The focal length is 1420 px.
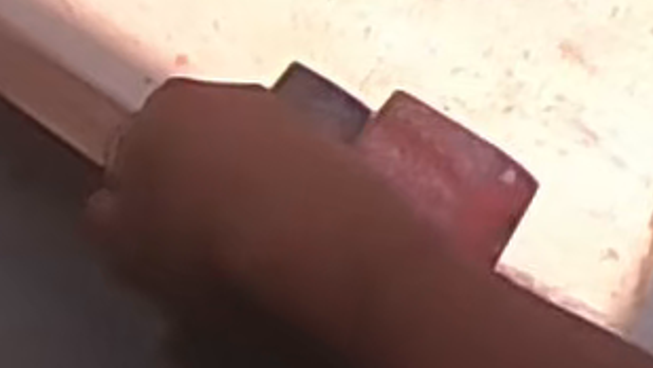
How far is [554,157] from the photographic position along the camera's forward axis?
3.914 ft

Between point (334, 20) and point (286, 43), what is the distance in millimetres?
45

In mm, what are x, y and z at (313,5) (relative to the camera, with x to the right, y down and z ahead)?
(-11, -151, 1205)

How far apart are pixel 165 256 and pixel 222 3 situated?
744mm

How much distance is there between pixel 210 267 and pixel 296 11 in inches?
29.74

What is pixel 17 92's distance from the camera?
2.573 ft

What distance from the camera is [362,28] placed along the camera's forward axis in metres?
1.203

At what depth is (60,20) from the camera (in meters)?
1.211

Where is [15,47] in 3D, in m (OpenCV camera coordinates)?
(-0.174, -0.077, 0.788)

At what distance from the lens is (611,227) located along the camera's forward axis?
1189mm

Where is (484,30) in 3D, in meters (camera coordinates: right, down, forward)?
(0.131, -0.127, 1.198)

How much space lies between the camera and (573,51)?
1.192m

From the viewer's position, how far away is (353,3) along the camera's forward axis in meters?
1.204

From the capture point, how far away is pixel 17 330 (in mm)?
1224

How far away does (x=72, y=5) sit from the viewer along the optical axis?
1218 millimetres
